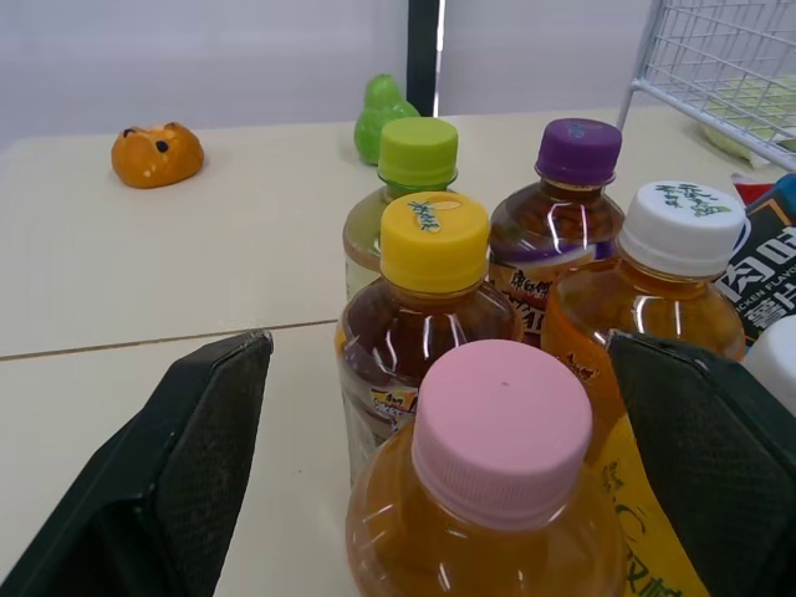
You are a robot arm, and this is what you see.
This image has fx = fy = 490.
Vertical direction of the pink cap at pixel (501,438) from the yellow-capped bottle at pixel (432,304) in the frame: down
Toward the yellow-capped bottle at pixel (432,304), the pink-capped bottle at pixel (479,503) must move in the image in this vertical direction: up.
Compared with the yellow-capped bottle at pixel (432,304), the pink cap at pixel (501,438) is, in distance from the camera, closer.
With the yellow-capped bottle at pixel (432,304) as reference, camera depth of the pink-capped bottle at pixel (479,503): closer.
